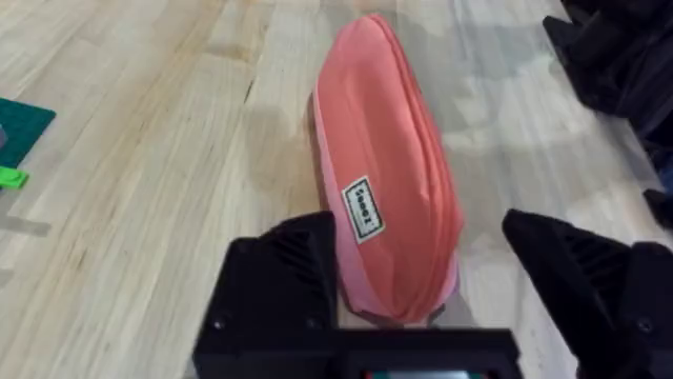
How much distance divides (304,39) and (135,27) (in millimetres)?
150

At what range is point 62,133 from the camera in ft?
0.80

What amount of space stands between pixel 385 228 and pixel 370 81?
3.34 inches

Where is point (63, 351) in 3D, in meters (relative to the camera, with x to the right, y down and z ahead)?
(-0.128, 0.075, 0.181)

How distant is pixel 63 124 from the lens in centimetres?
24.9

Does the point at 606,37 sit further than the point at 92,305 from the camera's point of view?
Yes

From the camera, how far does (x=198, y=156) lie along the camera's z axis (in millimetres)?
265

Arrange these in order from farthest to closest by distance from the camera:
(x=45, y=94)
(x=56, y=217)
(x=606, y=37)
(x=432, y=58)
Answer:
(x=606, y=37)
(x=432, y=58)
(x=45, y=94)
(x=56, y=217)

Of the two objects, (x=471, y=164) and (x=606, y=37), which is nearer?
(x=471, y=164)

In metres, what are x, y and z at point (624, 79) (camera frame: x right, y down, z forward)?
(0.368, -0.144, 0.485)

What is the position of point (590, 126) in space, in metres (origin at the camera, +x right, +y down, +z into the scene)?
(0.300, -0.077, 0.446)

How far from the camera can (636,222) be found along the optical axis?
1.205 ft

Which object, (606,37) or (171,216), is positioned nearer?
(171,216)

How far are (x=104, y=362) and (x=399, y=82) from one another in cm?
20.6

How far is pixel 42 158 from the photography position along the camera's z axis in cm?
23.2

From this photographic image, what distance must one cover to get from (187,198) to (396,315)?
0.15 m

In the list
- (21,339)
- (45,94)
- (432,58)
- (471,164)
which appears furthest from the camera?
(432,58)

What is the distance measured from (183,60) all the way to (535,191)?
0.33 meters

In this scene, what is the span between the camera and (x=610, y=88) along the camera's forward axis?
1.586ft

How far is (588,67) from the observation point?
501mm

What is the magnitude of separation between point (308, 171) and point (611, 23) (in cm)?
44.4

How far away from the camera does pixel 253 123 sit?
0.975ft

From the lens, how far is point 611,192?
38.5 cm
